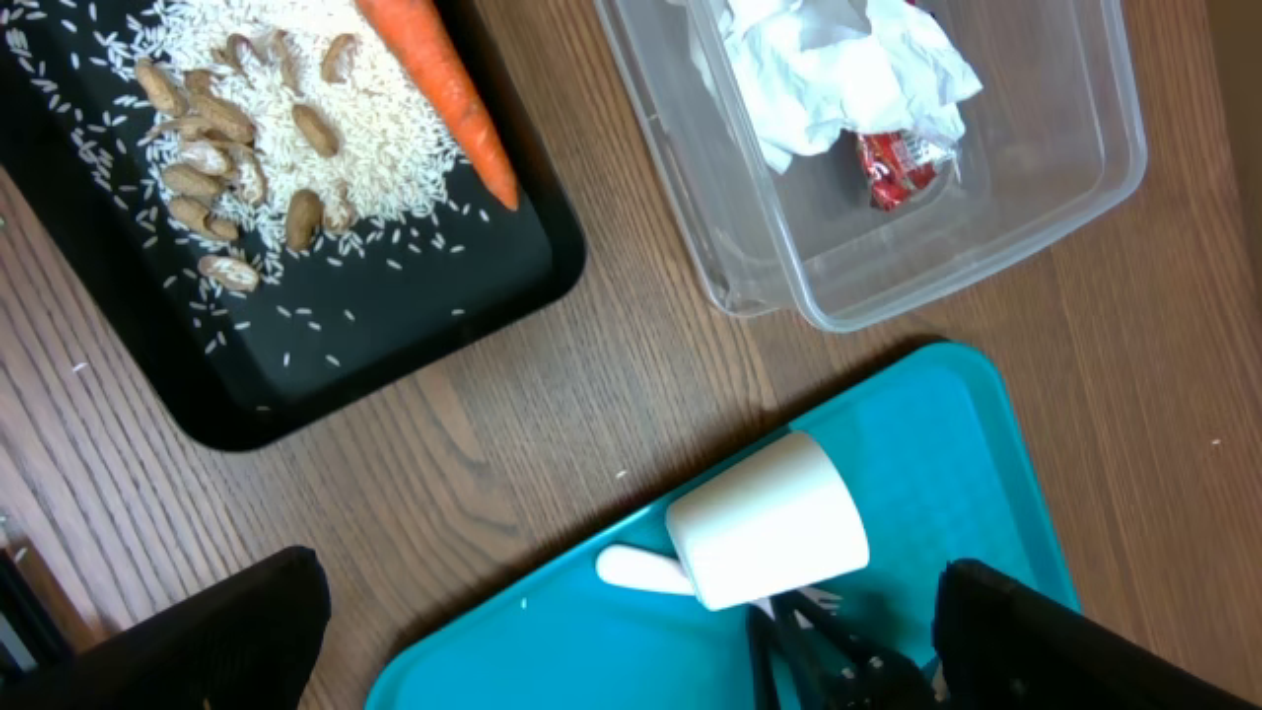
If objects in the photo were listed from top to bottom, which of the white cup or the carrot would come earlier?
1. the white cup
2. the carrot
2.
Should I advise someone starting from the carrot to search to the left in the image for the white cup?
1. no
2. yes
1.
When the white cup and the carrot are slid together sideways, which edge of the white cup makes contact, right or left?
1. left
2. right
1.
If the photo is cropped starting at the upper edge, would the carrot be removed before the white cup?
1. yes
2. no
1.
